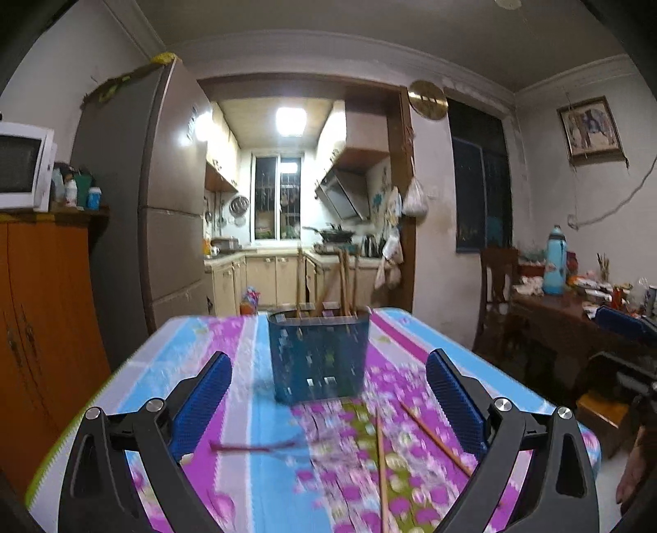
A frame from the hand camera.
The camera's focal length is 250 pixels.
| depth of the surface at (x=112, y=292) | 74 cm |
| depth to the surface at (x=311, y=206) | 361 cm |
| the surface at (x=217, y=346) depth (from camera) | 54 cm |
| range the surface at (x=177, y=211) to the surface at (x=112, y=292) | 45 cm |
